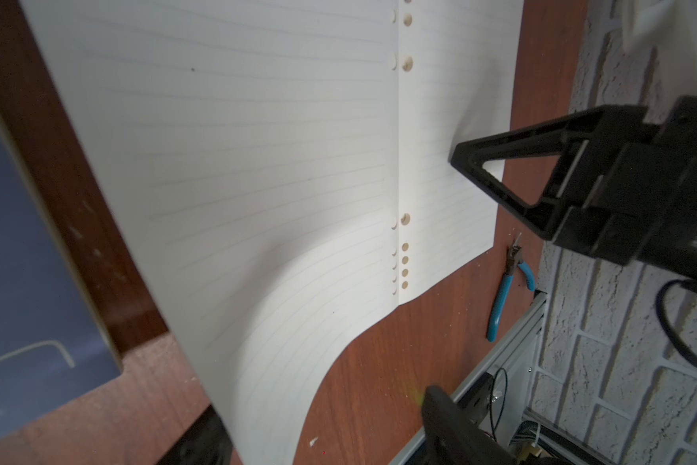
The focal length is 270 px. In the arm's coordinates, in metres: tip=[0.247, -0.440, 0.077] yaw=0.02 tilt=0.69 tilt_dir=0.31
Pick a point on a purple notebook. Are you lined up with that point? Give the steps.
Purple notebook: at (21, 267)
Where the gripper would land if it went straight down: (270, 323)
Offset right in the image ≈ -0.076 m
Offset up in the image ≈ 0.047 m
Image right, in the arm's axes = (cos(yaw), sin(yaw)) = (cos(0.02), sin(0.02)) = (1.000, 0.020)
Image up, in the arm's axes = (-sin(yaw), cos(yaw)) = (-0.020, 1.000)
Move = offset right * image right + offset up * image up = -0.076 * (1.000, 0.020) + 0.047 * (-0.020, 1.000) = (-0.077, 0.045) m
Goal = tip + move = (0.247, -0.440) + (-0.077, 0.045) = (0.170, -0.395) m
Length of the move = sqrt((-0.077)^2 + 0.045^2) = 0.089 m
Lined up (within 0.02 m)? 0.089 >= 0.02, so no
